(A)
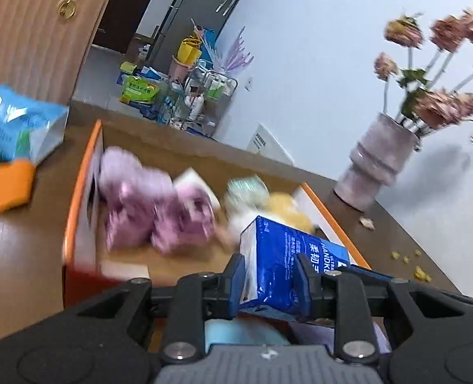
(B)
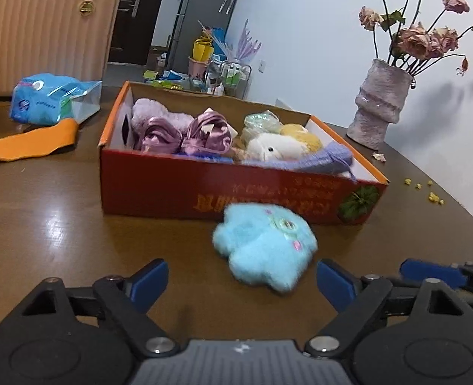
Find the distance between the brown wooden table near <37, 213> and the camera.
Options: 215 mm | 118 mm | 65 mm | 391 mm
215 mm

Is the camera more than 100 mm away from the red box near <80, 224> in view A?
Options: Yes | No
Yes

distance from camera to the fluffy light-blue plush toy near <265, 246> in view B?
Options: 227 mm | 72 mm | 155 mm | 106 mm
227 mm

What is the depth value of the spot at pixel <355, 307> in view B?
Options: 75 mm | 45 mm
75 mm

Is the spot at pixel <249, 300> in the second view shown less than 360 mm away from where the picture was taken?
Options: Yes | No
Yes

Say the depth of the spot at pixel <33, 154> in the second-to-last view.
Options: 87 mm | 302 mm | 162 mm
302 mm

